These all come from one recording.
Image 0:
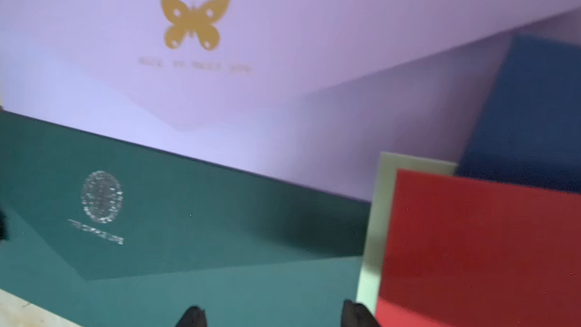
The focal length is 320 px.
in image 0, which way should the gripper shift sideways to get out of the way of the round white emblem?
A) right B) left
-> A) right
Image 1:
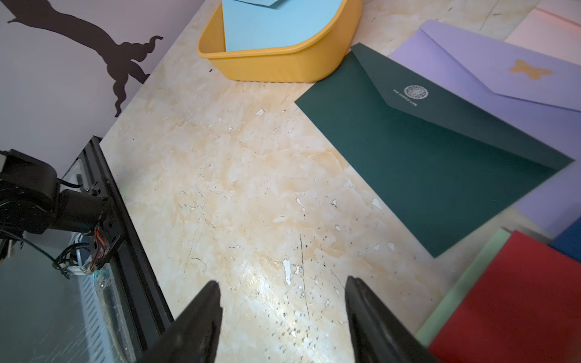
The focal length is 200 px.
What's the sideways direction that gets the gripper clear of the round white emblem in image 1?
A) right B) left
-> B) left
